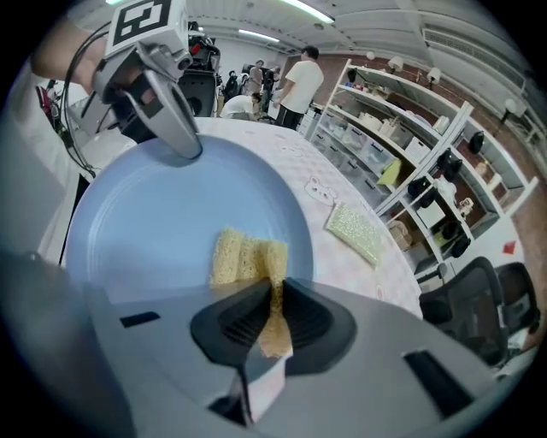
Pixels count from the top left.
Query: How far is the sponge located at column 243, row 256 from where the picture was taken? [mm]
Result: around 116 mm
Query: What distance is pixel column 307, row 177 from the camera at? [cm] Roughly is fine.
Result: around 29 cm
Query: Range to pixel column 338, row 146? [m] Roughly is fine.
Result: around 1.89 m
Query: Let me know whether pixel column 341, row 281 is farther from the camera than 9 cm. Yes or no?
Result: yes
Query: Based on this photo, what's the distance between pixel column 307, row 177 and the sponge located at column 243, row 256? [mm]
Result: around 242 mm
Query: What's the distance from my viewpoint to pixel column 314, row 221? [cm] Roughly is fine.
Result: around 21 cm
